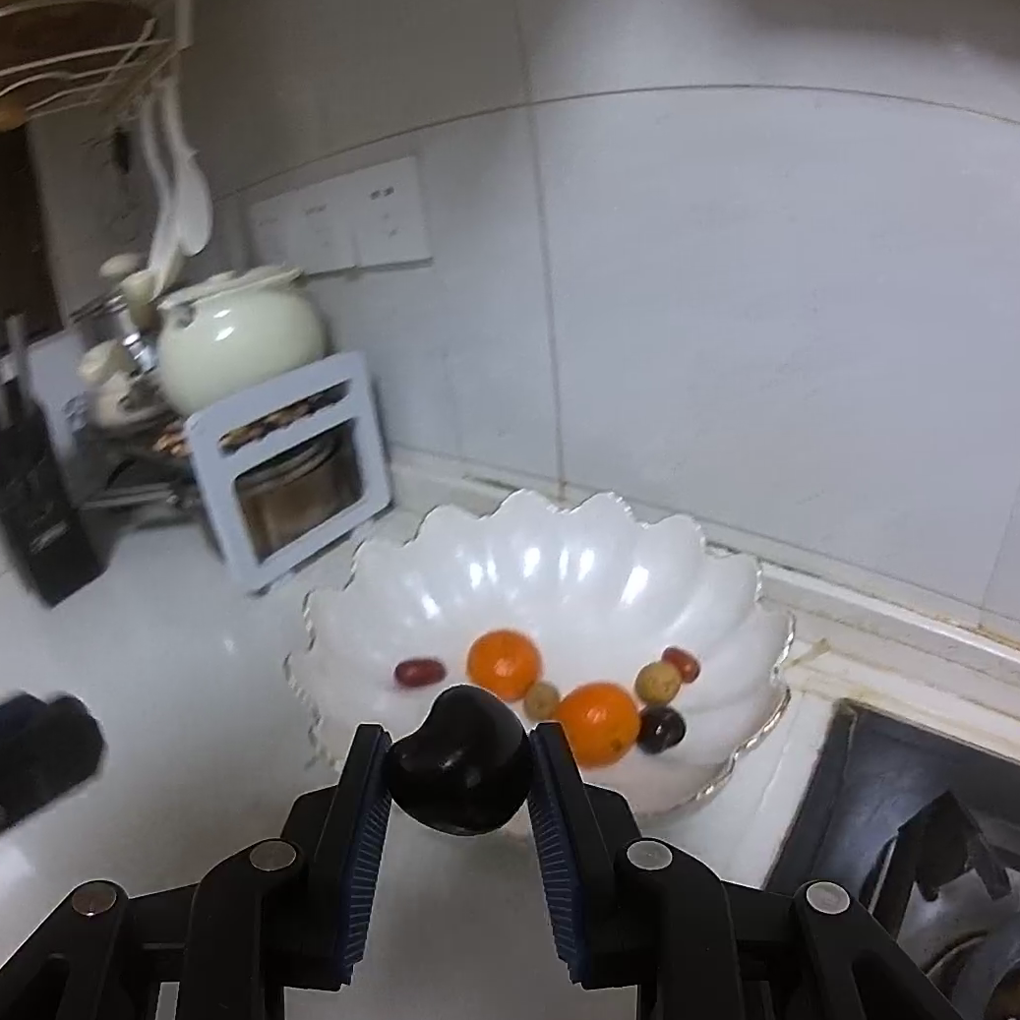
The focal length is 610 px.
Input: Camera-wise, the larger dark glossy fruit seen at 457,771 or the bowl seen at 549,550, which is closer?
A. the larger dark glossy fruit B. the bowl
Output: A
Input: Exceeds 1.4 cm in width: the larger dark glossy fruit seen at 457,771?
A. Yes B. No
Output: A
